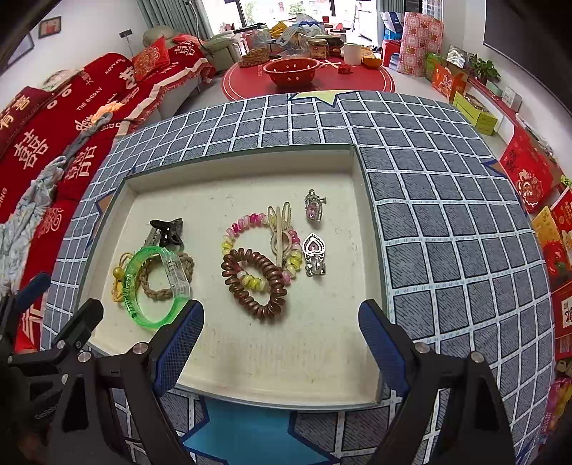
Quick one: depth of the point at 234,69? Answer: about 784 mm
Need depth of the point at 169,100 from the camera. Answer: about 1148 mm
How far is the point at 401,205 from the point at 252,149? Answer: about 155 mm
